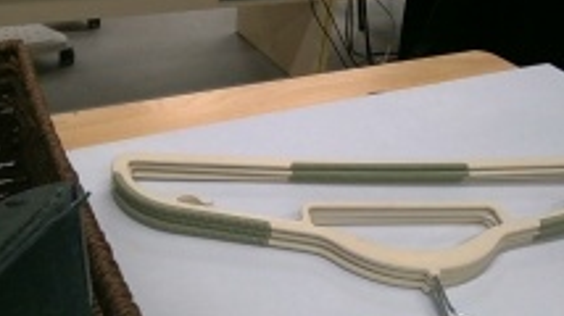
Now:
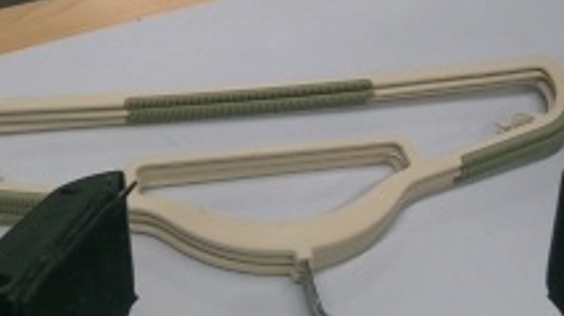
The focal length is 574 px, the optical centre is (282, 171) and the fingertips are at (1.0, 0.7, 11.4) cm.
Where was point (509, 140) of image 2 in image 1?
out of view
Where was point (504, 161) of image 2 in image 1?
out of view
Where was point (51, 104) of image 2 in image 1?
[239, 162]
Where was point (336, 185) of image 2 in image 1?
[446, 234]
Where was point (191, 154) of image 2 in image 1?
[342, 203]
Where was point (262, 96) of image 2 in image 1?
[388, 168]
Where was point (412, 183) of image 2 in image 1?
[504, 235]
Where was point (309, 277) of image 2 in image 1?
[438, 288]
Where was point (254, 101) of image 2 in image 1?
[382, 171]
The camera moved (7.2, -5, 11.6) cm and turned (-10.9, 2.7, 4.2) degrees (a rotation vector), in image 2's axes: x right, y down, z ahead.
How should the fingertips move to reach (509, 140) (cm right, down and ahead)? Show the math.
Same point in image 1: out of view, so can't triangulate
Depth by eye ≈ 33.3 cm
Right of the camera = (x - centre x) · depth / focal length = (509 - 282) · 33.3 / 574 = 13.2 cm
Down from the camera = (y - centre y) · depth / focal length = (140 - 171) · 33.3 / 574 = -1.8 cm
From the fingertips = (right, down, depth) - fingertips = (13.2, -1.8, 33.3) - (1.0, 0.7, 11.4) = (12.2, -2.5, 21.9) cm
Between the fingers? no
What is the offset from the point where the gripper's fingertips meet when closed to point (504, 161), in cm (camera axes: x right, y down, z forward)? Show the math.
Same point in image 1: out of view, so can't triangulate
Depth by eye ≈ 33.4 cm
Right of the camera = (x - centre x) · depth / focal length = (504 - 282) · 33.4 / 574 = 12.9 cm
Down from the camera = (y - centre y) · depth / focal length = (161 - 171) · 33.4 / 574 = -0.6 cm
From the fingertips = (right, down, depth) - fingertips = (12.9, -0.6, 33.4) - (1.0, 0.7, 11.4) = (11.9, -1.3, 22.0) cm
Between the fingers? no
